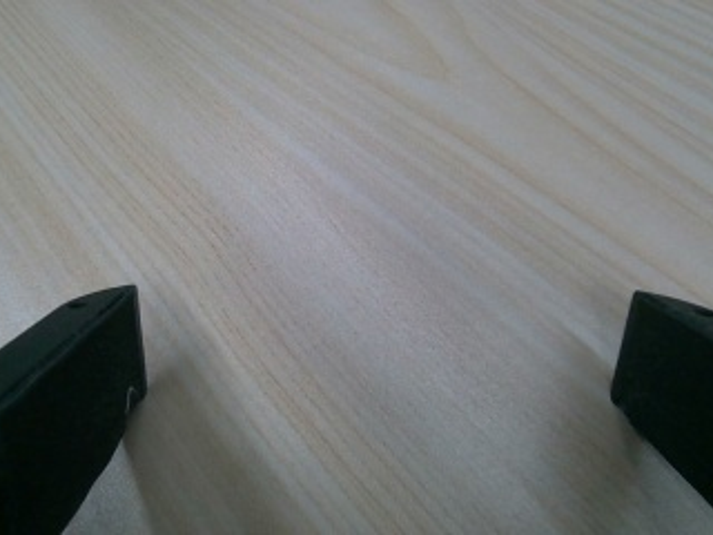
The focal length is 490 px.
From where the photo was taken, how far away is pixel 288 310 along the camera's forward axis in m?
0.10

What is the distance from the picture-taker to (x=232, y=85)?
0.439 ft

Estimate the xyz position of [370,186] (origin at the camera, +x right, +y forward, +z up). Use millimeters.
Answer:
(3, 120, 20)

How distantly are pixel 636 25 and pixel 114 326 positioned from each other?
168 millimetres

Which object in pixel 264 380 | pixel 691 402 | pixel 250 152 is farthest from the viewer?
pixel 250 152

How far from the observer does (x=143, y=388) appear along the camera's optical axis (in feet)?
0.31

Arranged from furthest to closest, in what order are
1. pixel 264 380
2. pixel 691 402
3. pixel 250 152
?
pixel 250 152 > pixel 264 380 > pixel 691 402

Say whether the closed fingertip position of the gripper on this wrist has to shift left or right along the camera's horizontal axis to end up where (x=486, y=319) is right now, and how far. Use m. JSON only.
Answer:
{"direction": "right", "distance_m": 0.025}

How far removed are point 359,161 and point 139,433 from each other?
0.261 ft

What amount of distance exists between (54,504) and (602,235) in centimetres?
11.8

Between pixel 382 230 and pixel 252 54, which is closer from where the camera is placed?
pixel 382 230

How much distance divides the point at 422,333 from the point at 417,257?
0.02 metres

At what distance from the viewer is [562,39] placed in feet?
0.48

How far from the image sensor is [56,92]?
5.13 inches

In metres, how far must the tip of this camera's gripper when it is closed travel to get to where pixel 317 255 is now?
0.01

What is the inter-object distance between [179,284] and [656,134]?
5.01 inches

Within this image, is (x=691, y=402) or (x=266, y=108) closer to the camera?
(x=691, y=402)

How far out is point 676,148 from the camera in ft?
0.43

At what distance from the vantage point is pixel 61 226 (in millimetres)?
111

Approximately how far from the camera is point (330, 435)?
0.09 m

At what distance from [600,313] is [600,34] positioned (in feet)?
0.30

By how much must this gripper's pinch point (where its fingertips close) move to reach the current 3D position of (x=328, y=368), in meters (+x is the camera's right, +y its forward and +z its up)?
(-0.008, -0.014, -0.014)

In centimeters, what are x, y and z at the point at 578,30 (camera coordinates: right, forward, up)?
(6.7, 15.0, 7.2)

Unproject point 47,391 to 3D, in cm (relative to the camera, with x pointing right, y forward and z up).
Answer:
(-3.6, 5.4, -1.4)

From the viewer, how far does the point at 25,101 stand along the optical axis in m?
0.13

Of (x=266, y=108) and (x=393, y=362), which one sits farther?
(x=266, y=108)

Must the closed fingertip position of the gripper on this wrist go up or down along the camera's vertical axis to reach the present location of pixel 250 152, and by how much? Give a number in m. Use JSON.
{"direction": "up", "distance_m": 0.036}
